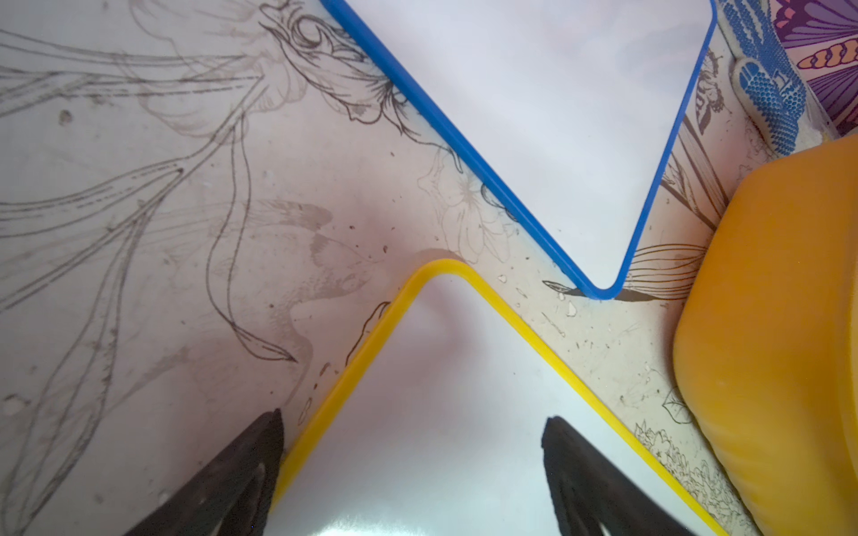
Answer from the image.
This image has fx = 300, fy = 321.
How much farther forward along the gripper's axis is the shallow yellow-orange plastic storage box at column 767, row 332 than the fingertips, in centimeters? Approx. 5.2 centimeters
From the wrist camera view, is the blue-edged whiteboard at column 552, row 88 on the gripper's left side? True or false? False
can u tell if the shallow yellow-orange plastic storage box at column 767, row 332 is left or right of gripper Right
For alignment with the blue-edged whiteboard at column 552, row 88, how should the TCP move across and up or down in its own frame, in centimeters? 7.3 centimeters to the right, 9.3 centimeters up
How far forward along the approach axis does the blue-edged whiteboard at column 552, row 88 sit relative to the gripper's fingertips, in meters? Approx. 0.119 meters
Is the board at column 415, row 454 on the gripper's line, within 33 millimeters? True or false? True
